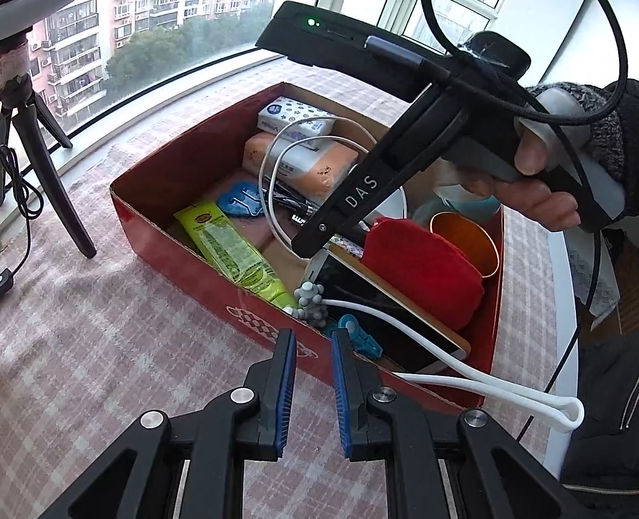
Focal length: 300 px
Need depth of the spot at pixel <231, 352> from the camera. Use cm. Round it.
Its depth is about 23 cm.
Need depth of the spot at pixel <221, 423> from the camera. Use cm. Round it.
Its depth is about 7 cm.
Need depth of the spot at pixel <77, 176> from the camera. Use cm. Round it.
Its depth is about 27 cm.
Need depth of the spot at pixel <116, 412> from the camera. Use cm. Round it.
Its depth is about 17 cm.
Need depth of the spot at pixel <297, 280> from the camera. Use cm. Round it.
Its depth is about 27 cm.
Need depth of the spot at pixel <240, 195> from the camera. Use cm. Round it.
Its depth is about 30 cm.
